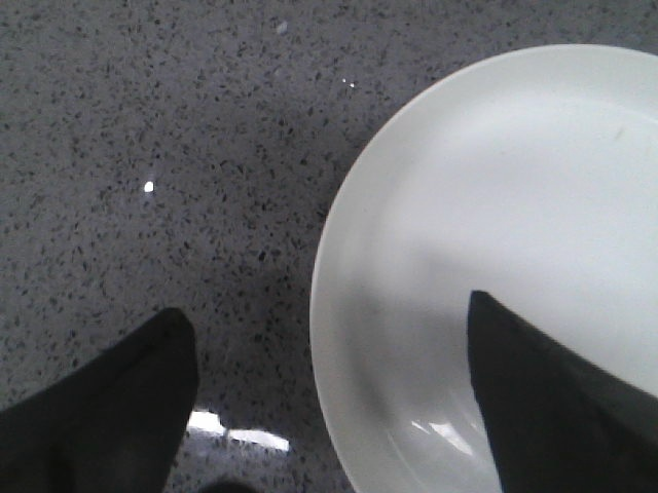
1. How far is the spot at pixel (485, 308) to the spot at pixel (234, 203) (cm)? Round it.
Looks like 10 cm.
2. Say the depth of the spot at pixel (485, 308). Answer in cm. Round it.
Approximately 11 cm.
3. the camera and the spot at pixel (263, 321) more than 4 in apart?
Yep
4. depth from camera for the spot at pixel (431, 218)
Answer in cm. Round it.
The camera is 18 cm from the spot at pixel (431, 218).
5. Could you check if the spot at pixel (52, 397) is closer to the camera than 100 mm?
Yep
